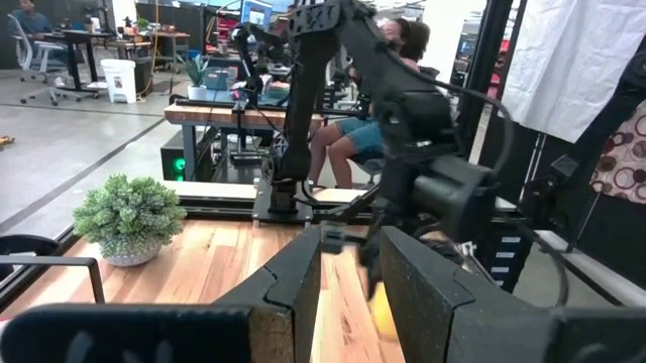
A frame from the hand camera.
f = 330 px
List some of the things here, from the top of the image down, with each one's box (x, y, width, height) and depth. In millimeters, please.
- white cloth: [503, 0, 143, 142], 2313 mm
- gray office chair: [8, 14, 73, 92], 4749 mm
- green potted plant: [135, 17, 14, 15], 4655 mm
- black desk: [45, 30, 67, 64], 4648 mm
- green potted plant: [185, 54, 23, 47], 1925 mm
- white trash bin: [101, 59, 35, 45], 4871 mm
- patterned brown fabric: [590, 101, 56, 103], 2023 mm
- wooden workbench: [165, 105, 158, 23], 1663 mm
- black computer tower: [160, 128, 57, 55], 2265 mm
- green potted plant: [73, 174, 114, 93], 468 mm
- wooden workbench: [0, 183, 404, 180], 558 mm

